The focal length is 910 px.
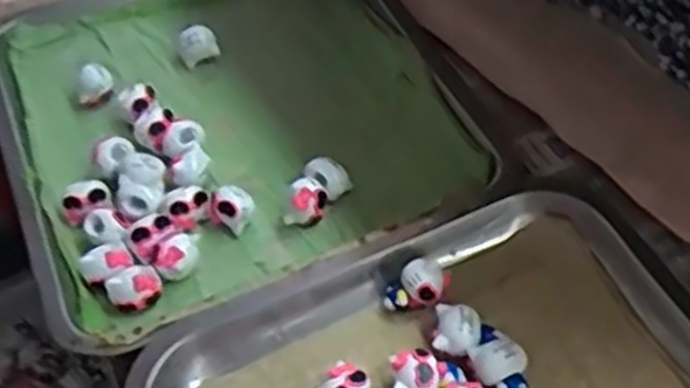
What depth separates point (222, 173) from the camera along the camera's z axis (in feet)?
1.83

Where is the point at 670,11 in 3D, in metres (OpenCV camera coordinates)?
(0.207, -0.117, 0.571)

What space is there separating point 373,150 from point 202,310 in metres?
0.14

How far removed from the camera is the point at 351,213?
0.52 metres

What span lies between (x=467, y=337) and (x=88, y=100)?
0.31 meters

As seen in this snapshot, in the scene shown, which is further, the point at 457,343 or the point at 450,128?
the point at 450,128

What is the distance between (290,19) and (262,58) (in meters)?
0.04

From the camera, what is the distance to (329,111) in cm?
58.9

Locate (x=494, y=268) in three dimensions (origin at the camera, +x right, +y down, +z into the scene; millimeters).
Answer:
(79, 39, 474)

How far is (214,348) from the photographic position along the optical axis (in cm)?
45.0

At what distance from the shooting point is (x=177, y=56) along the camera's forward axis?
0.64 meters

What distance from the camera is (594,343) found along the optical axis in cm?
43.4

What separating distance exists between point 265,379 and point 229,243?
9.8 centimetres

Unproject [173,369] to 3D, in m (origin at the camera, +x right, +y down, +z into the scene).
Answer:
(-0.080, 0.084, 0.444)

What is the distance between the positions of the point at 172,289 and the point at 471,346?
0.17 meters

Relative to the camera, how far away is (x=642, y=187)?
0.50 metres

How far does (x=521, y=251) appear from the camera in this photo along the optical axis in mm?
474

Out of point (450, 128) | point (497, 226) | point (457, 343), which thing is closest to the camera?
point (457, 343)

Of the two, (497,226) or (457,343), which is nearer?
(457,343)

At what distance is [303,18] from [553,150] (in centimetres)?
22.0

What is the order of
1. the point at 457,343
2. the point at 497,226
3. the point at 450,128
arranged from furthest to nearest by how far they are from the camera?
the point at 450,128
the point at 497,226
the point at 457,343

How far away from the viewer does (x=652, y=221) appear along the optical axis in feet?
1.61
